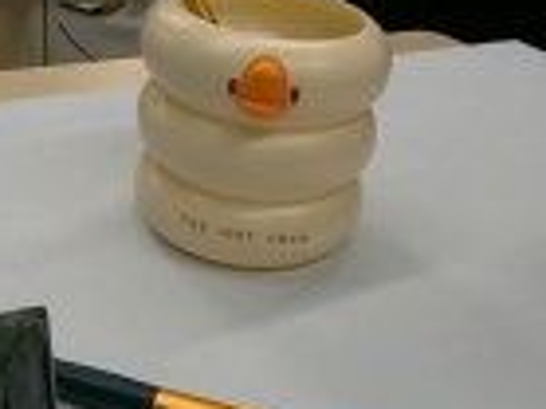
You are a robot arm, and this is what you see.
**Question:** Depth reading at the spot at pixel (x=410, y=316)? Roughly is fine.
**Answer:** approximately 356mm

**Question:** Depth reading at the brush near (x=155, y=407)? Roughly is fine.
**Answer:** approximately 274mm

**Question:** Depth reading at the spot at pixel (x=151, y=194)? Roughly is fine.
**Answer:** approximately 370mm

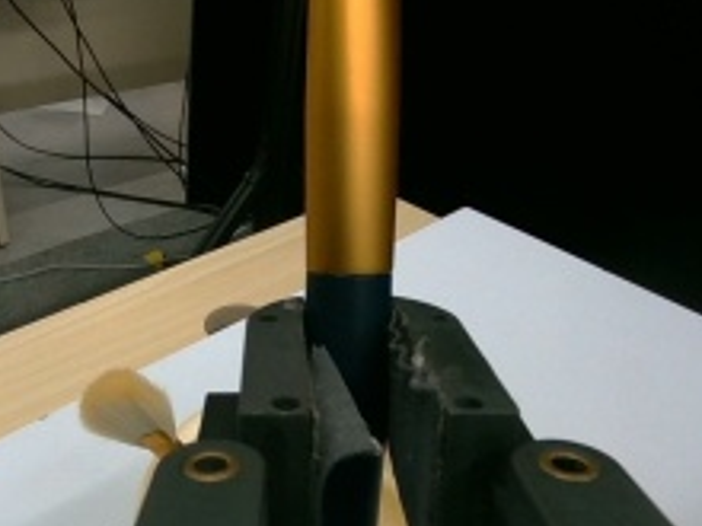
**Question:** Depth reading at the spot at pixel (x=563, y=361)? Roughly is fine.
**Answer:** approximately 445mm

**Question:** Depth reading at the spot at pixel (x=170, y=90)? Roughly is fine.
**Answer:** approximately 2232mm

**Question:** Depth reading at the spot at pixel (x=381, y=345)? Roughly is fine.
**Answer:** approximately 94mm

